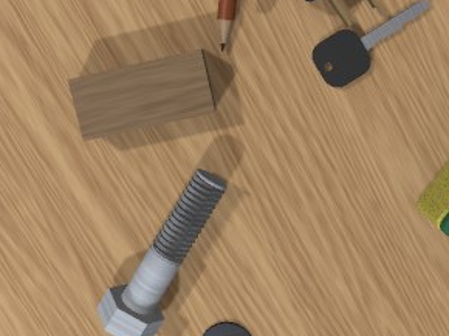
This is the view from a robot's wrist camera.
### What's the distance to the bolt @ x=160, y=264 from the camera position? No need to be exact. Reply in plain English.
It's roughly 25 centimeters from the lens.

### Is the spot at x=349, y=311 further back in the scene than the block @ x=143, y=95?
yes

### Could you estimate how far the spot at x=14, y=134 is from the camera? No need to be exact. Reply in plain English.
It's about 26 centimeters away.

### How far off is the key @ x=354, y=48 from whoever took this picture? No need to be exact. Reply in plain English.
Approximately 25 centimeters.

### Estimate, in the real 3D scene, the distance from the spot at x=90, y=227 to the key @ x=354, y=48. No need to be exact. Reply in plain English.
Straight line: 14 centimeters.

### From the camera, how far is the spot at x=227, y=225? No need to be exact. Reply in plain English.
The depth is 27 centimeters.

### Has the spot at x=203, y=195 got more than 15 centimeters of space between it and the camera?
yes

